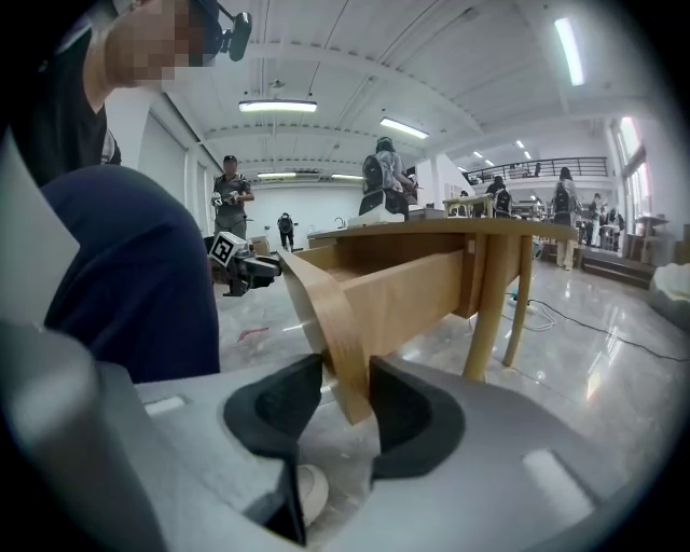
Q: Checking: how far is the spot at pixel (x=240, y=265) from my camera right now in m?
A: Roughly 0.36 metres
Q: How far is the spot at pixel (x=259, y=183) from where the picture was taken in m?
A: Roughly 4.74 metres
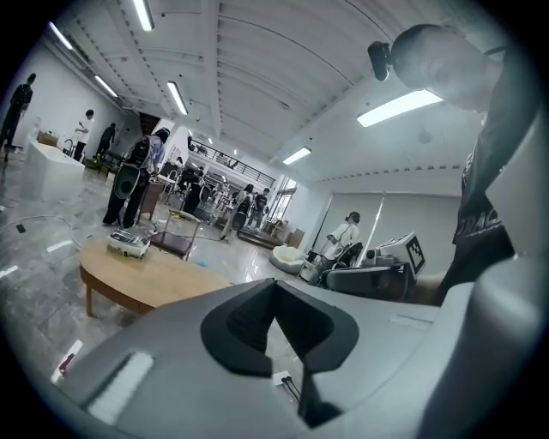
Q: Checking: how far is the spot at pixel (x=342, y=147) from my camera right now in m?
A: Roughly 2.32 metres
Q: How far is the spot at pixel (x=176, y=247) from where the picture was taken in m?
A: Roughly 1.06 metres
